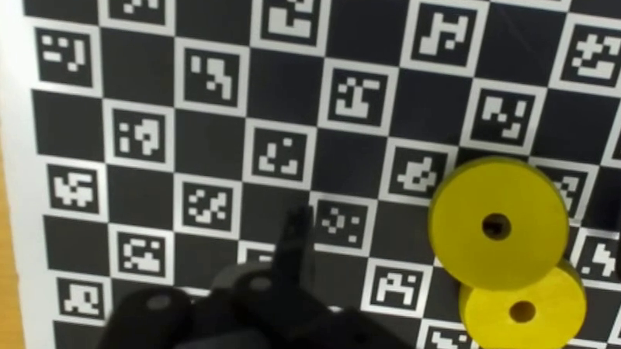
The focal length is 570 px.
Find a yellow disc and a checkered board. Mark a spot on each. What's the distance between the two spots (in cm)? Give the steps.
Yellow disc: pixel (498, 219), depth ≈ 15.7 cm
Checkered board: pixel (291, 33), depth ≈ 14.9 cm
Offset in the image plane ≈ 7.5 cm
Depth offset = 15.7 - 14.9 = 0.8 cm
Total distance = sqrt(offset in the image plane^2 + depth offset^2) = sqrt(7.5^2 + 0.8^2) = 7.5 cm
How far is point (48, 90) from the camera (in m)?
0.16
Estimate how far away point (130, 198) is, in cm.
17.0
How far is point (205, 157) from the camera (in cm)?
16.4
